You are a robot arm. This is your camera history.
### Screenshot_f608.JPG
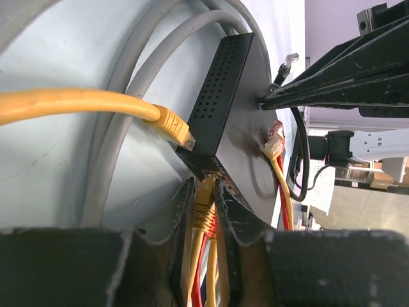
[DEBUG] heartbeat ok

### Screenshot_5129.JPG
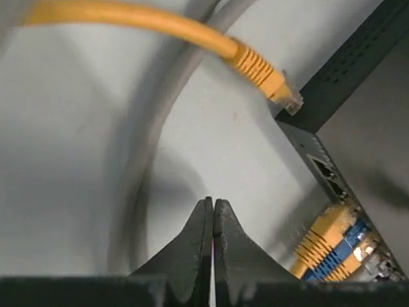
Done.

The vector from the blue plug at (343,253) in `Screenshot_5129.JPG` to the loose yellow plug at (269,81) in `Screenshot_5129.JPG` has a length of 105 millimetres.
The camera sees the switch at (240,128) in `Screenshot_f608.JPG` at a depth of 173 millimetres.
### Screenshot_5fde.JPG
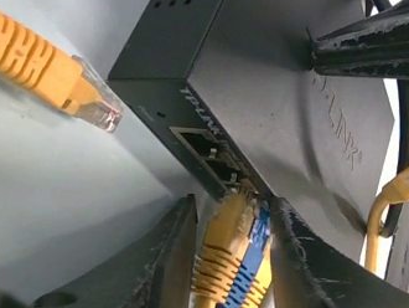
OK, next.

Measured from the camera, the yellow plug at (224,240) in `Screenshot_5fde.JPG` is 145 millimetres away.
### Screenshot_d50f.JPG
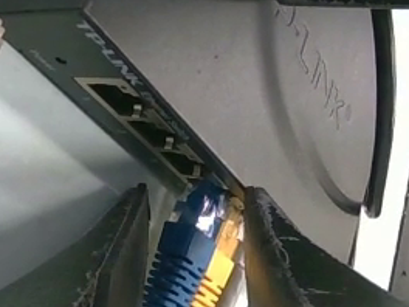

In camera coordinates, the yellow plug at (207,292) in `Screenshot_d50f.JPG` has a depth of 161 millimetres.
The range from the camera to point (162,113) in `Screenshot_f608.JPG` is 110 millimetres.
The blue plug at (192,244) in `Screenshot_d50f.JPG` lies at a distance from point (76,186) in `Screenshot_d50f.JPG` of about 32 millimetres.
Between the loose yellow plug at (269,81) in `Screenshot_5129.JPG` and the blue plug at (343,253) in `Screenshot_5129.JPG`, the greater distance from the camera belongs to the blue plug.
